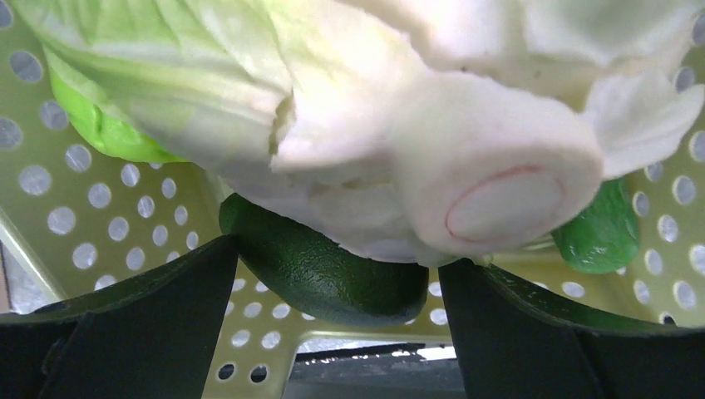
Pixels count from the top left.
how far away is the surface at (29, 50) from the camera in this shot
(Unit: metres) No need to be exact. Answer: ~0.10 metres
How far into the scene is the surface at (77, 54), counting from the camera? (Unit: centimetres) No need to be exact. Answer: ~7 centimetres
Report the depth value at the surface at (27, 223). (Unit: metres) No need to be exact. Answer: ~0.10 metres
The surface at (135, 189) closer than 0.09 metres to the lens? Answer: no
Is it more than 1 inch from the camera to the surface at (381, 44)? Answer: yes
